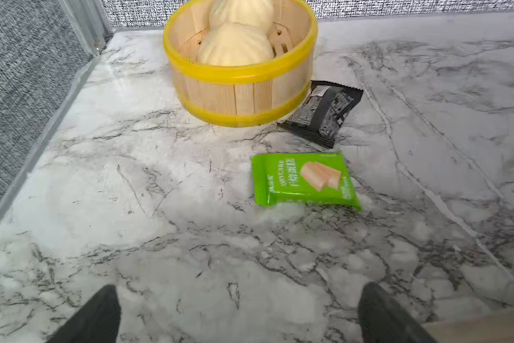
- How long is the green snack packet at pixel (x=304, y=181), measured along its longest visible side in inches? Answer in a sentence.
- The maximum extent of the green snack packet at pixel (x=304, y=181) is roughly 3.0 in.
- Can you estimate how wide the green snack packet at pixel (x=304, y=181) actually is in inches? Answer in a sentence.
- The green snack packet at pixel (x=304, y=181) measures 1.6 in across.
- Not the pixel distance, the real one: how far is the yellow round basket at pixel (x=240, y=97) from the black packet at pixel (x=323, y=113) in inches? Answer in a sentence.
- The yellow round basket and the black packet at pixel (x=323, y=113) are 3.0 in apart.
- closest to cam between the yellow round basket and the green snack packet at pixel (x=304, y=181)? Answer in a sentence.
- Checking the yellow round basket against the green snack packet at pixel (x=304, y=181), the one with less depth is the green snack packet.
